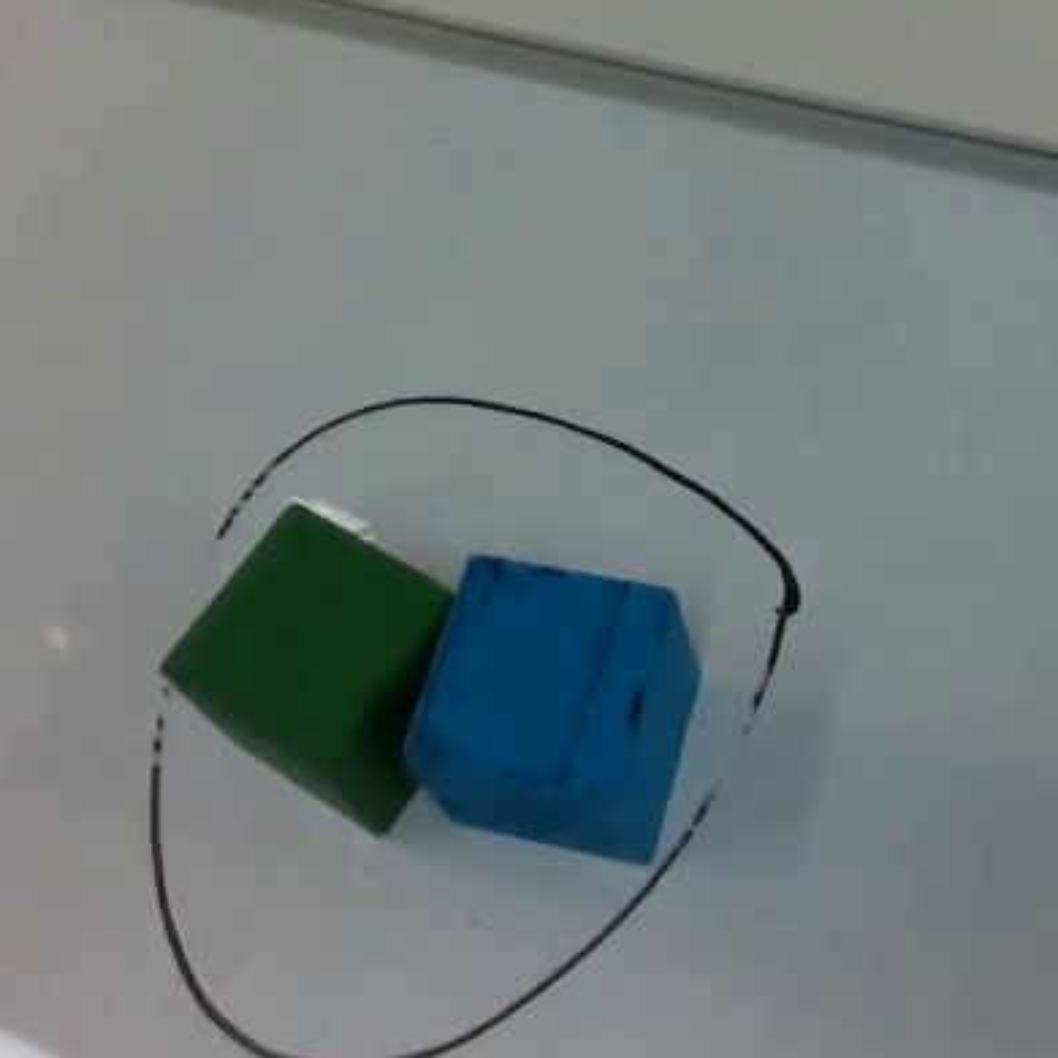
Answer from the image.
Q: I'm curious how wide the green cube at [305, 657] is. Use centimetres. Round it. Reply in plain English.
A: The green cube at [305, 657] is roughly 5 cm across.
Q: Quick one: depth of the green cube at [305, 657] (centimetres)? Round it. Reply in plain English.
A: Looking through the camera, the green cube at [305, 657] is about 36 cm away.
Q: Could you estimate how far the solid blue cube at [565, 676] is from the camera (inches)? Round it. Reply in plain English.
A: The z-distance from the camera to the solid blue cube at [565, 676] is 14 in.
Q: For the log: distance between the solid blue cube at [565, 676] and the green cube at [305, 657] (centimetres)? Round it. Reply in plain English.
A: The distance from the solid blue cube at [565, 676] to the green cube at [305, 657] is 6 cm.
